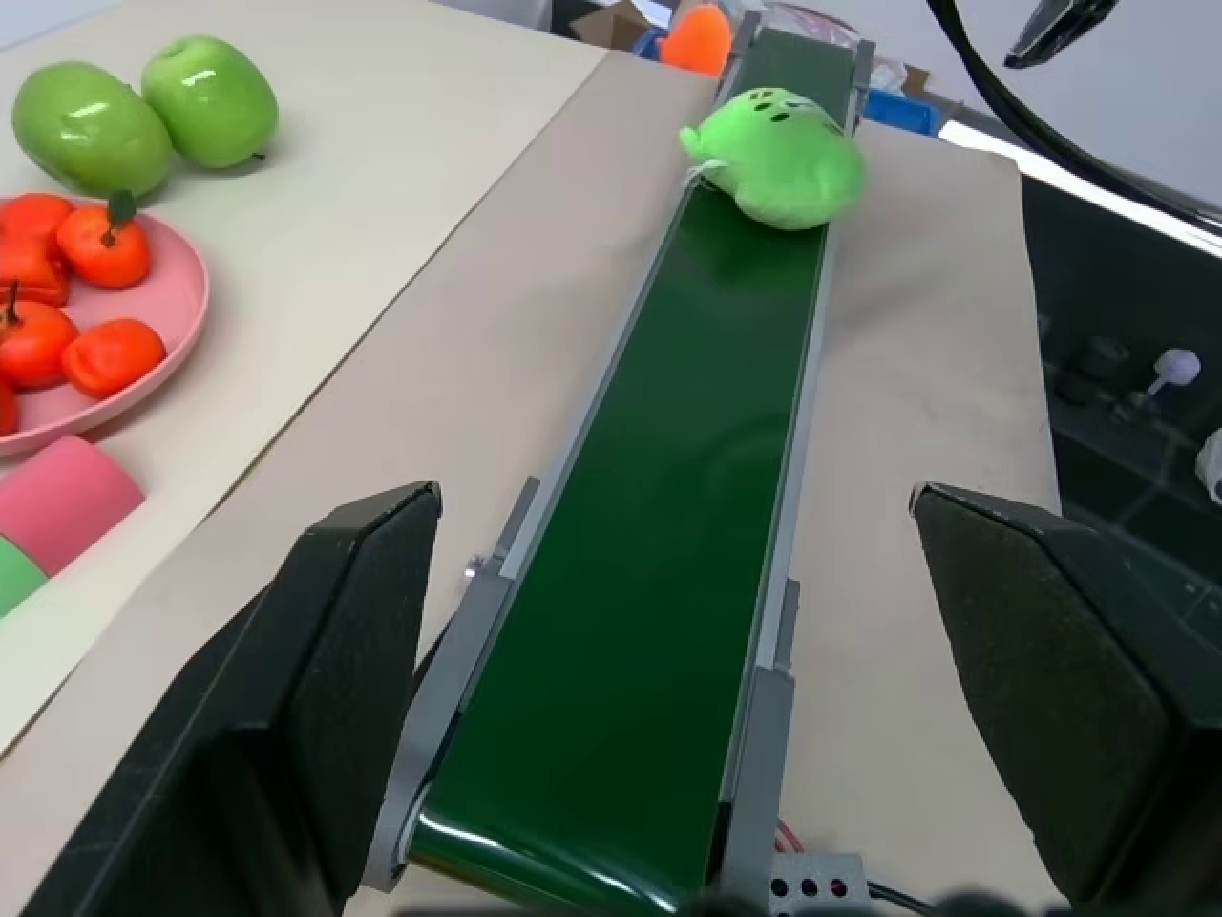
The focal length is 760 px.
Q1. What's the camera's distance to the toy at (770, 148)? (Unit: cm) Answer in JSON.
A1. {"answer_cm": 38.2}

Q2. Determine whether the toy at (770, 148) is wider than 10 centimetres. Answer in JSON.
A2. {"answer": false}

